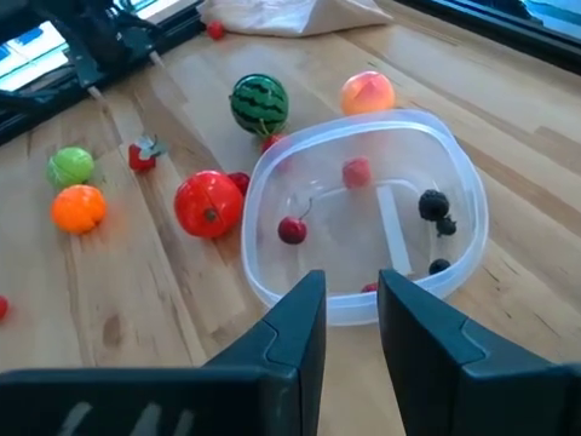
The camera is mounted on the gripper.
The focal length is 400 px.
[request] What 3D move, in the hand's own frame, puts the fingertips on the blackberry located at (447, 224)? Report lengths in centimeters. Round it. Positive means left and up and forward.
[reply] -9, -5, +19
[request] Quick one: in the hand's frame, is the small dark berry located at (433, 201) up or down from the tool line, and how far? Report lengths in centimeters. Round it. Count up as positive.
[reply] -4
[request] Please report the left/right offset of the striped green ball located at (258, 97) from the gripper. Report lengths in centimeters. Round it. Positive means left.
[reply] +7
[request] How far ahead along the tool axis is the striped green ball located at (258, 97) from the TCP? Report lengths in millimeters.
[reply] 319
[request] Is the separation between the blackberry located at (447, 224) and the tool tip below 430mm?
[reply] Yes.
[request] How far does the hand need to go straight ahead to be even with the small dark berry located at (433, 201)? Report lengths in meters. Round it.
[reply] 0.19
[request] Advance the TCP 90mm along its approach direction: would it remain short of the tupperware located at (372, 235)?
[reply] Yes.
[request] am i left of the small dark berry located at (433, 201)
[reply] Yes.
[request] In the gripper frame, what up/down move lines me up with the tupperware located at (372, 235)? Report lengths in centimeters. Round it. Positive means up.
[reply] -7
